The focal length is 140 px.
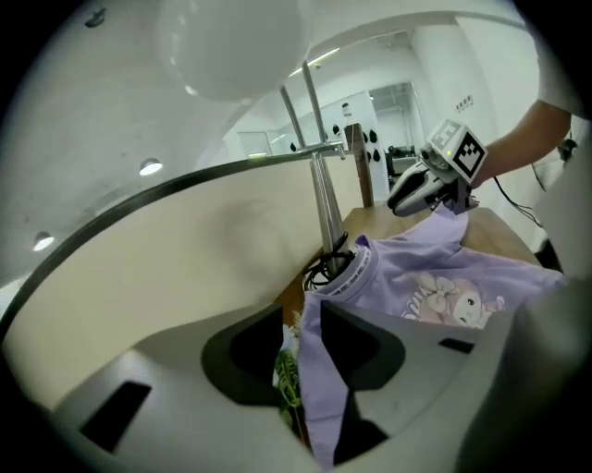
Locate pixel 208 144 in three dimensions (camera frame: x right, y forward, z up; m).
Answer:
(-1.893, 2.310, 1.893)

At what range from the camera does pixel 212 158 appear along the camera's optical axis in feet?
8.993

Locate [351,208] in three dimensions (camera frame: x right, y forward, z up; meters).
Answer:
(0.246, 0.622, 0.124)

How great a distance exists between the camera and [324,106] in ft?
8.116

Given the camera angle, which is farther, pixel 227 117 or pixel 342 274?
pixel 227 117

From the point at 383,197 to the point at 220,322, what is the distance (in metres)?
3.464

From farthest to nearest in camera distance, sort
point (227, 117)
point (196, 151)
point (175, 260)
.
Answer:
point (196, 151)
point (227, 117)
point (175, 260)

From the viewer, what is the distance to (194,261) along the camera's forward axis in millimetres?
163

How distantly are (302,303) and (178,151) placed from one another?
4357 mm

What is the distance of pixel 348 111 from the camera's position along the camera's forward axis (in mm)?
896

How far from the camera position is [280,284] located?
11.35 inches

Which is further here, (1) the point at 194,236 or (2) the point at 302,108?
(2) the point at 302,108

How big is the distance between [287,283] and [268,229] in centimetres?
13.1

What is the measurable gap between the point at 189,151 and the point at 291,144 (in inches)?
103.72

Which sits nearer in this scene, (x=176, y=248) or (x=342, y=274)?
(x=176, y=248)

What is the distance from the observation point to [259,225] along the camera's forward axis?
0.246 metres

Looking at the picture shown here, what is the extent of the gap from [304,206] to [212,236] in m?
0.227

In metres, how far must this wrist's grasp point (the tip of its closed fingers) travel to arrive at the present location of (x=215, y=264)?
0.152

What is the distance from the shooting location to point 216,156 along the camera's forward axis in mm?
2682

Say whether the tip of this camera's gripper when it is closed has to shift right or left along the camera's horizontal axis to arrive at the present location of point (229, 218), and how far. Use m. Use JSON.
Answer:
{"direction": "left", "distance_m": 0.116}

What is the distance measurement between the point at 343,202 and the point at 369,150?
9.371 feet

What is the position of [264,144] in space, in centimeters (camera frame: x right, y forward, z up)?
(-90.5, 317.0, 233.3)

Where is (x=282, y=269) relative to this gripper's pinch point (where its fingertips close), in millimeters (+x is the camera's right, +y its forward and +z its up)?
(-44, 182, -21)

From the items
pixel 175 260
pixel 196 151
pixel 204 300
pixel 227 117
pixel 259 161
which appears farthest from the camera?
pixel 196 151

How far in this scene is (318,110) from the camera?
11.9 centimetres

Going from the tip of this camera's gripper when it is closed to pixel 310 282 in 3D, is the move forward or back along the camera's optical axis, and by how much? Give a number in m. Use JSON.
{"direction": "forward", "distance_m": 0.137}

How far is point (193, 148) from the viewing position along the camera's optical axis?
2449mm
